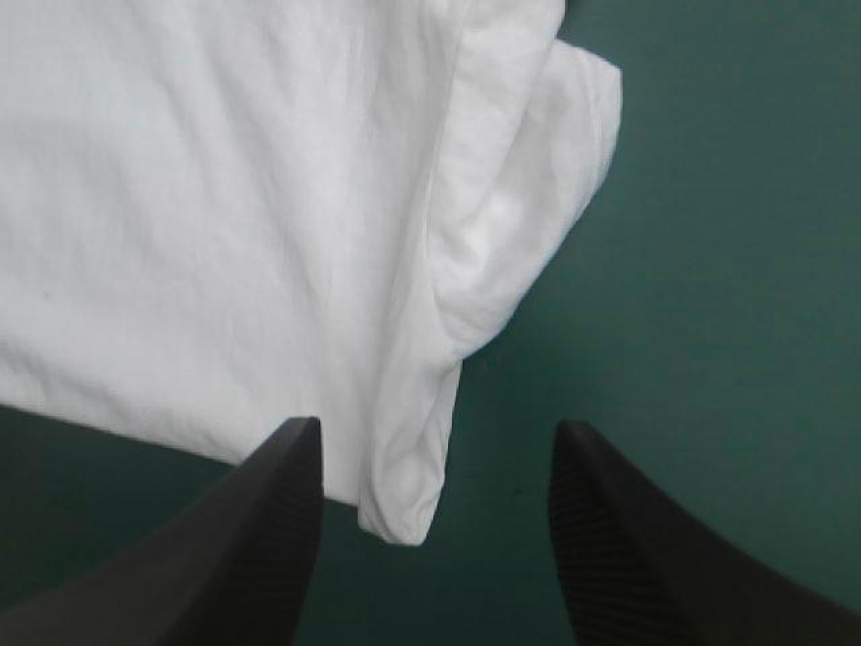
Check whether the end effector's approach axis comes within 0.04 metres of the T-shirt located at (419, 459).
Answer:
No.
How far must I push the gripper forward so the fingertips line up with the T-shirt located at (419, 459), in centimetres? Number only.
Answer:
11.7
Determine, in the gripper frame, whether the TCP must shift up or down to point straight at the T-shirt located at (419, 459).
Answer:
down
